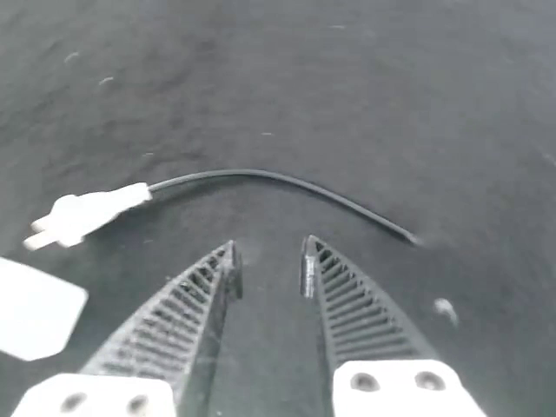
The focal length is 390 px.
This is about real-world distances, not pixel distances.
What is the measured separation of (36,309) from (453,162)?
0.20 m

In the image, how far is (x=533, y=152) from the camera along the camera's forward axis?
0.19m

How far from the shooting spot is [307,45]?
0.20 m

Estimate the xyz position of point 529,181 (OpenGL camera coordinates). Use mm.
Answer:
(121, 10, -187)

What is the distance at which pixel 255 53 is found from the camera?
202mm

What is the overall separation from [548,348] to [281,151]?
0.15m

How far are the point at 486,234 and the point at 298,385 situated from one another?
0.11 meters

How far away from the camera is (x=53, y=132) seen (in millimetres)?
193

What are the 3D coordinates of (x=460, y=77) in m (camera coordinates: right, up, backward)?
(0.094, 0.063, -0.199)

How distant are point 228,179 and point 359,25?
10.6 cm

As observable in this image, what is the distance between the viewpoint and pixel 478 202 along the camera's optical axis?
0.607ft

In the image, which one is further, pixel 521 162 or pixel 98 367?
pixel 521 162

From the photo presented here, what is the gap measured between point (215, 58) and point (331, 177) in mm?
85

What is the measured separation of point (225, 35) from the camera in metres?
0.20

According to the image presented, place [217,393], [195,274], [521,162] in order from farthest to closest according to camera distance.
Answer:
[521,162], [217,393], [195,274]

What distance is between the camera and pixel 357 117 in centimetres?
19.5

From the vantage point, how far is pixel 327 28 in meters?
0.20

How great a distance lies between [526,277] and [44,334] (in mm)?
212

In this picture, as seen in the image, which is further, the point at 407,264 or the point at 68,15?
the point at 68,15

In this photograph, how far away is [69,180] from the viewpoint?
0.618 feet

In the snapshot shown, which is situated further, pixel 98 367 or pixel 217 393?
pixel 217 393

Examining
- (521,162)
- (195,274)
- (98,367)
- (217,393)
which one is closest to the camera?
(98,367)

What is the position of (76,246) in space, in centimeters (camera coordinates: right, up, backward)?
(-9.0, -2.0, -18.2)
